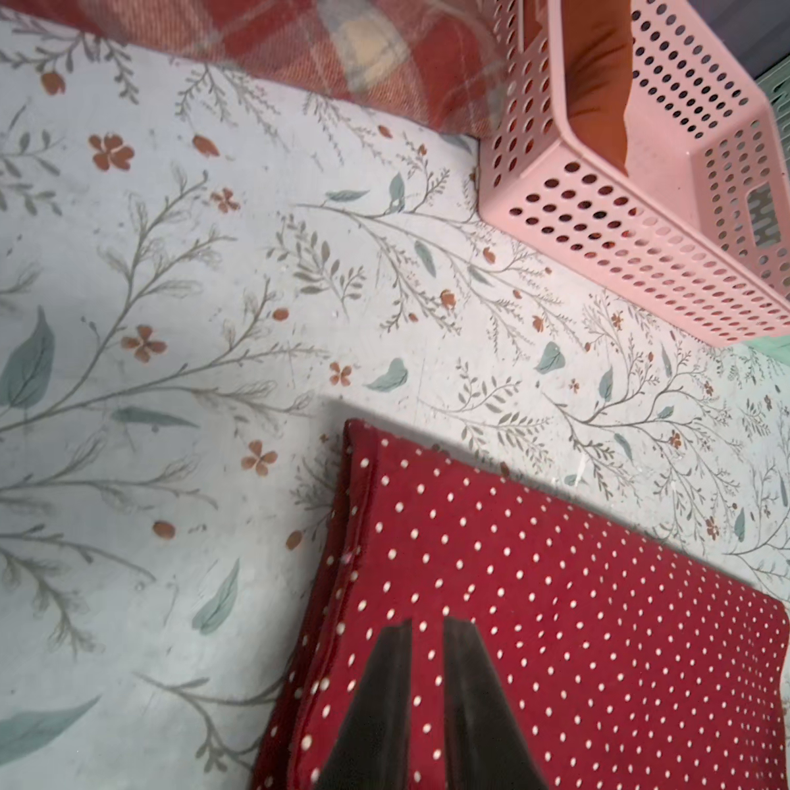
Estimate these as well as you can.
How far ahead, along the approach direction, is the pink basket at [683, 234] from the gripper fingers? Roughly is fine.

0.25 m.

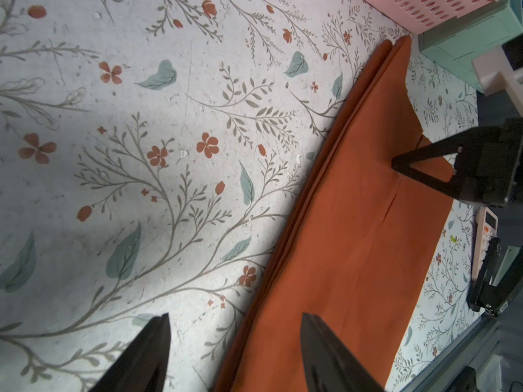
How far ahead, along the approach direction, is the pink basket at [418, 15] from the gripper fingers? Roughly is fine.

0.31 m.

